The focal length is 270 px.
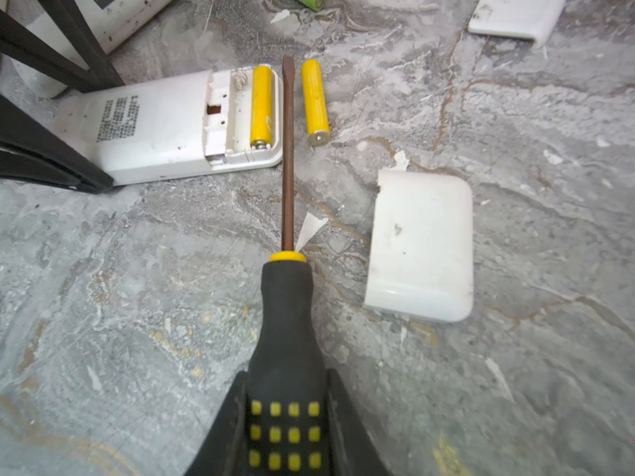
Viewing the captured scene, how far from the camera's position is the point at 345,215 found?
0.396 ft

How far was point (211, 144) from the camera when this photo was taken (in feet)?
0.38

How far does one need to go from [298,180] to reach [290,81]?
4.4cm

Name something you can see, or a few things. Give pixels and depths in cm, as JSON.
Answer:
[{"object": "screwdriver", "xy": [287, 165], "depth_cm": 11.2}]

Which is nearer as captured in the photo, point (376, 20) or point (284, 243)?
point (284, 243)

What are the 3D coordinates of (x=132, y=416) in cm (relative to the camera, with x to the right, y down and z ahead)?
(-7.6, 6.8, 10.1)

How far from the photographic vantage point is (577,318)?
0.11 metres

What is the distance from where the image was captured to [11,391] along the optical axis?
0.10 meters

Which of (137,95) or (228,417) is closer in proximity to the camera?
(228,417)

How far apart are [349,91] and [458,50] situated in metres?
0.06

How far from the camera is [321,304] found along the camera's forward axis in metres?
0.11

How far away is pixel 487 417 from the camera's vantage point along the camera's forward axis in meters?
0.10

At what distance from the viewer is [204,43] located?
0.16 m

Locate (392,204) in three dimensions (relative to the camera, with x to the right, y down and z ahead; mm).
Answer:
(28, -12, 108)

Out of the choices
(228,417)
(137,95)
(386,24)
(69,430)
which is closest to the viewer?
(228,417)

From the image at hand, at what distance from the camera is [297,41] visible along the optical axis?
0.15m

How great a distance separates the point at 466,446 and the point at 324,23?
195 mm

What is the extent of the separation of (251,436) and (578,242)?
13.0 centimetres
